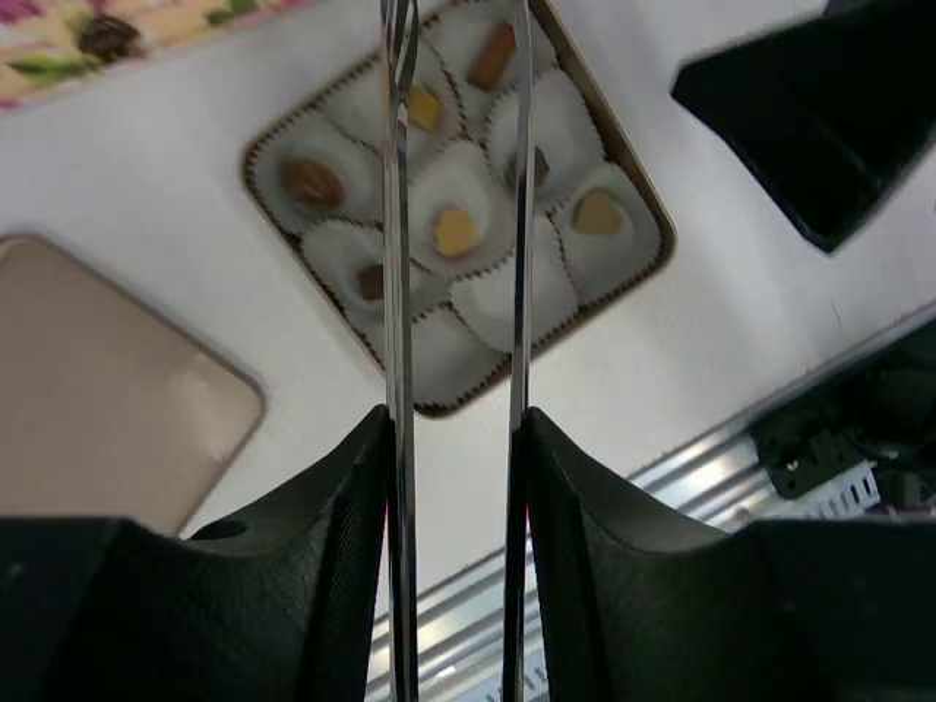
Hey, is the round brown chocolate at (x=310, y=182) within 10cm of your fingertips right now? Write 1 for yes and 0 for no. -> 0
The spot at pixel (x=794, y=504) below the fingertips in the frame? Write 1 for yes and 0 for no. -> 1
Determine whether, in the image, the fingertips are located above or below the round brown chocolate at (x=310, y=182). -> below
